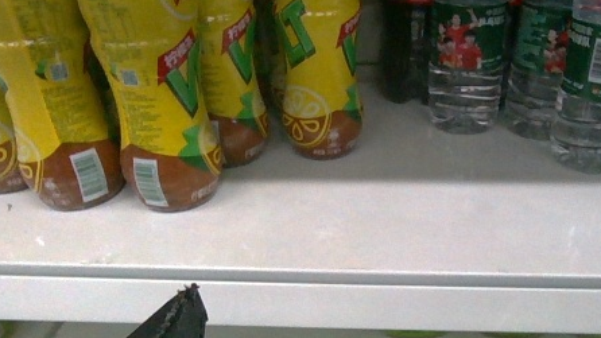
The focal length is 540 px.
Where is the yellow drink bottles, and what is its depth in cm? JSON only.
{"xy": [154, 43], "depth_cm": 31.4}
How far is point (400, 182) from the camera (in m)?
0.42
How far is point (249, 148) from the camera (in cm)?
43.0
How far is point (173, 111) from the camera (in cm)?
34.1
